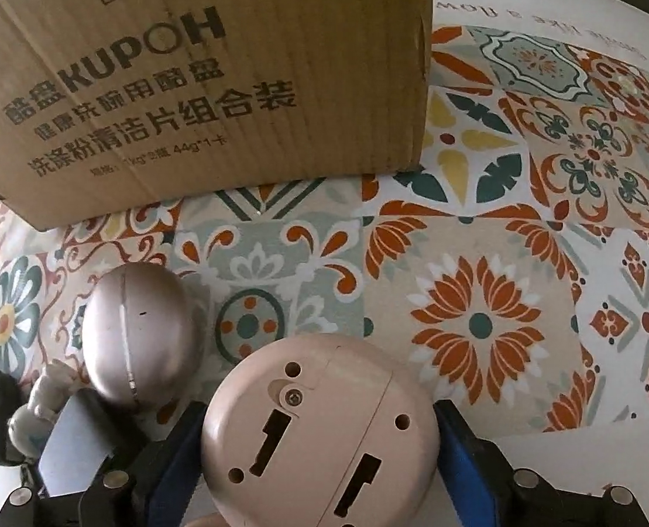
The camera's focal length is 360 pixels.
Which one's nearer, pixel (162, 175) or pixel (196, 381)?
Pixel (196, 381).

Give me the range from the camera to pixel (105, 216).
Approx. 184 mm.

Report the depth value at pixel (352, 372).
Approx. 93 mm.

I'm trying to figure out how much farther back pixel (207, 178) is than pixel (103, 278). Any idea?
Approx. 28 mm.

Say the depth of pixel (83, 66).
Approx. 92 mm.

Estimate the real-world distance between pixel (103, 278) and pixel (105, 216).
Approx. 73 mm.

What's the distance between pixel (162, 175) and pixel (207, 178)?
Approx. 22 mm.

